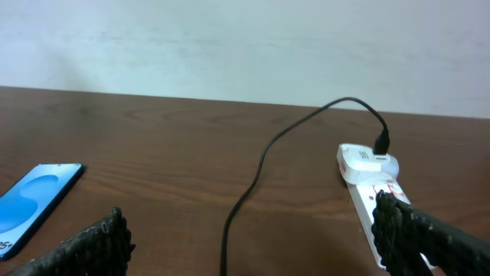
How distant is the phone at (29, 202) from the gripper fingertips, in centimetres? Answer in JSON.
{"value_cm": 35.3}
